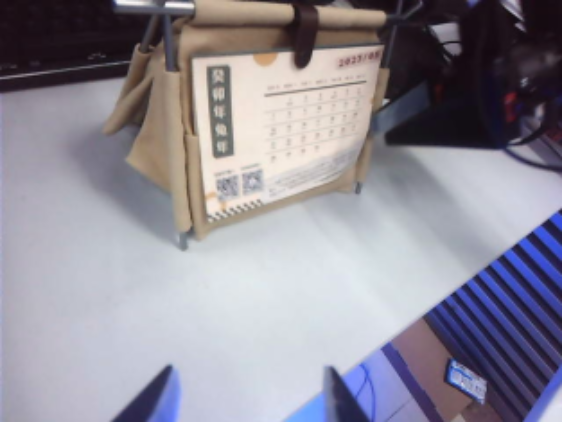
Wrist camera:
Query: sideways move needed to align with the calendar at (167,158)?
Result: 69 mm to the left
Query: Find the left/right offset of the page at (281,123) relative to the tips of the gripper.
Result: 2 mm to the right
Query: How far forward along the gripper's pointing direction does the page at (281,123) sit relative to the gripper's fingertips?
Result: ~209 mm
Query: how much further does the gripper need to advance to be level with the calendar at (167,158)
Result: ~173 mm
